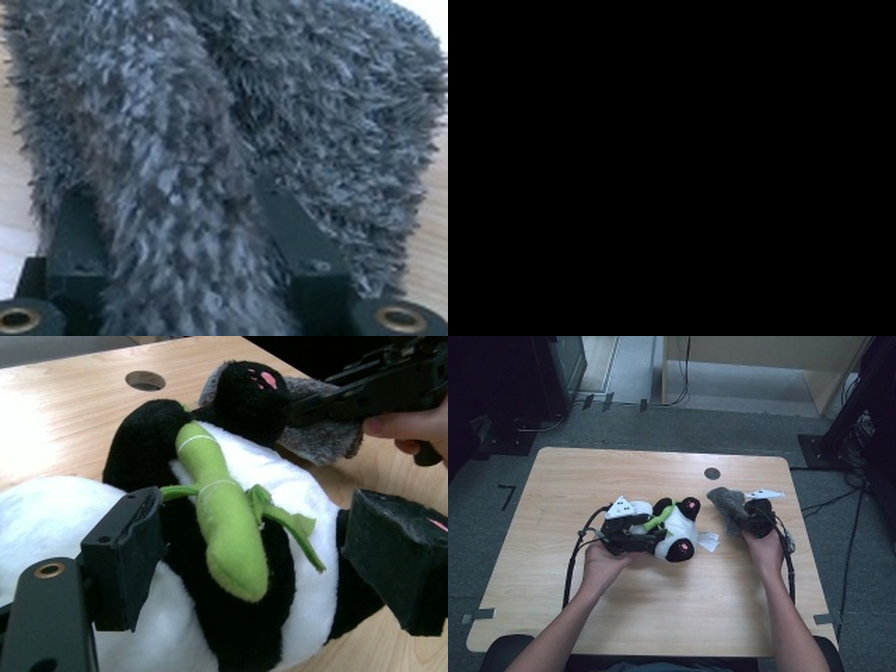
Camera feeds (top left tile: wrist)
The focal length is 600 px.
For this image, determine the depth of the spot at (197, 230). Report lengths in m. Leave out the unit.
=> 0.075
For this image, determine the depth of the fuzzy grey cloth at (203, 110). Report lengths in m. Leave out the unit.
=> 0.088
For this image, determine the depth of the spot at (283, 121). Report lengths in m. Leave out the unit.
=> 0.109
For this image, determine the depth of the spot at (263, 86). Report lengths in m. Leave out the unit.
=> 0.109
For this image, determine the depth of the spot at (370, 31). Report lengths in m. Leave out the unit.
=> 0.119
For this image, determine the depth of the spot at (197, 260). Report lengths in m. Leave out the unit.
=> 0.073
